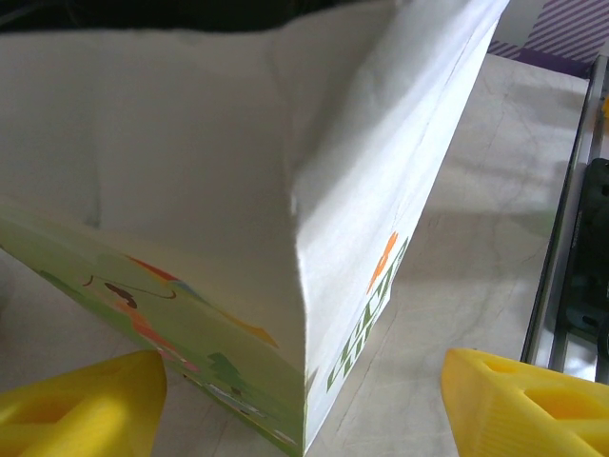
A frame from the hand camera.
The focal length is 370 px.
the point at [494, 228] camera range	33.5 cm
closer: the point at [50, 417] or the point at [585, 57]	The point at [50, 417]
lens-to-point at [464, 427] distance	8.3 cm
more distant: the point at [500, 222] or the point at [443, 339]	The point at [500, 222]
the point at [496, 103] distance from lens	43.5 cm
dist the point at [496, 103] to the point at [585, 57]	18.7 cm
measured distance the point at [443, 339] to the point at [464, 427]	21.2 cm
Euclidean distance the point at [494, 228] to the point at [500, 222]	1.0 cm
